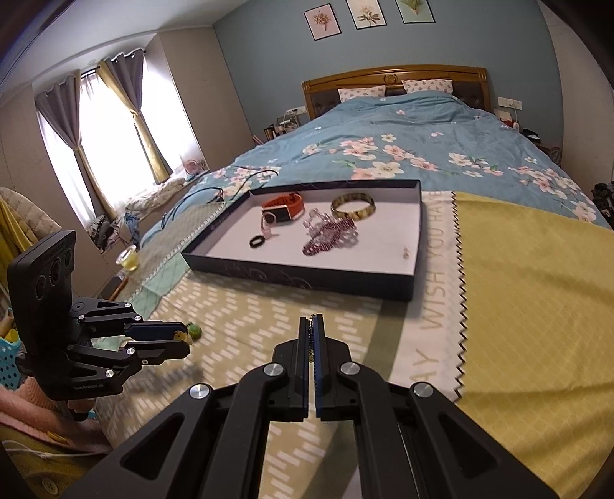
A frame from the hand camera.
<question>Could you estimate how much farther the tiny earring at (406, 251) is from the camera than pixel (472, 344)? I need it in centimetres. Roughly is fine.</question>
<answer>Roughly 9 cm.</answer>
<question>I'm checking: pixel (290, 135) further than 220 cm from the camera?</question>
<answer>No.</answer>
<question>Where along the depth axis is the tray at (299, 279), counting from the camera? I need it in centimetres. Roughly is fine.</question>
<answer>Roughly 22 cm.</answer>
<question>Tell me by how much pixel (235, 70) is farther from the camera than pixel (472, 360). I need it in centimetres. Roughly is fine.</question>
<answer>Roughly 192 cm.</answer>
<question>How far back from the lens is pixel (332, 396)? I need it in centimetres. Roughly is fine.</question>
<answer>Roughly 7 cm.</answer>
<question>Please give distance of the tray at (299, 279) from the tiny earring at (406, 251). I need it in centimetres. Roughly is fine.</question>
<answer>Roughly 11 cm.</answer>
